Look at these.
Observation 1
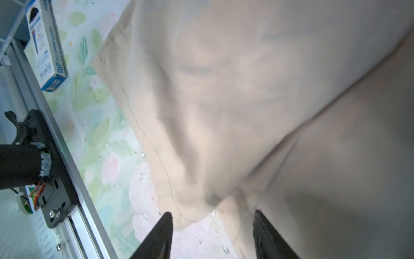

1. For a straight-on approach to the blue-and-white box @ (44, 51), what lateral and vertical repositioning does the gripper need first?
Left: 28.7 cm; up: 9.4 cm.
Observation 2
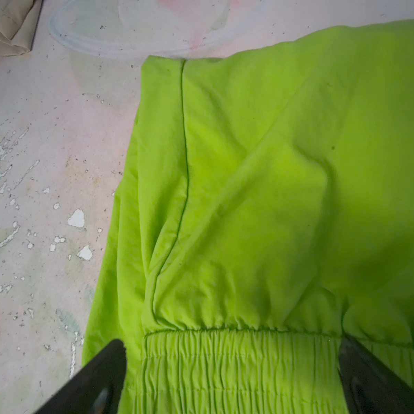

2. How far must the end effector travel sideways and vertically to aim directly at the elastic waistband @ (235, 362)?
Right: 0.6 cm; down: 5.0 cm.
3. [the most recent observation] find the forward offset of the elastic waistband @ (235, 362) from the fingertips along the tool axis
About 2.7 cm.
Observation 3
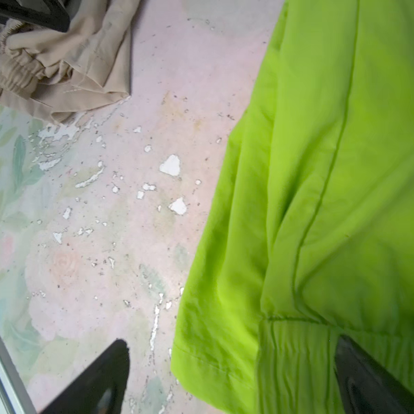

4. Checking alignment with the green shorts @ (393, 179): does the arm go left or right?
Right.
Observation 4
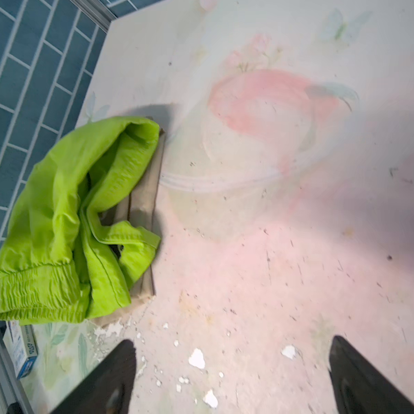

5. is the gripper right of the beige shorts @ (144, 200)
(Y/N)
Y.
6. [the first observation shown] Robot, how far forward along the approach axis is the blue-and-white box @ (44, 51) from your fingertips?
About 23.2 cm.
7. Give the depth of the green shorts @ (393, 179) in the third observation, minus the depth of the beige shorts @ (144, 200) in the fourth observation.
-19.6 cm.
